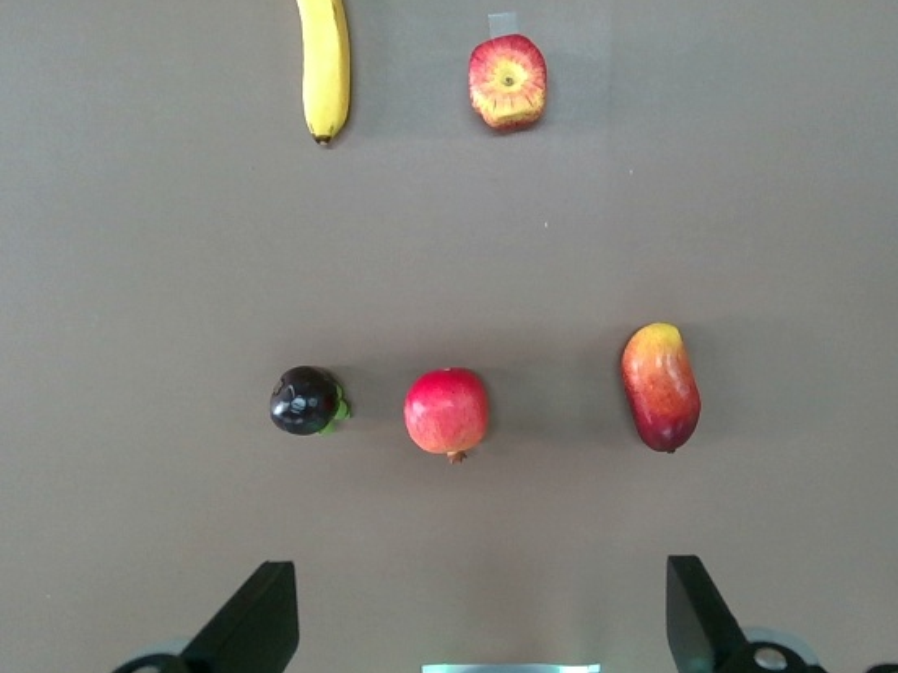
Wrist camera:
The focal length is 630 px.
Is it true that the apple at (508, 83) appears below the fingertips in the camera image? no
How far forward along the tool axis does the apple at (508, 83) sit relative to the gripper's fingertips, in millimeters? 345 mm
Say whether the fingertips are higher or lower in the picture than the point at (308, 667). higher
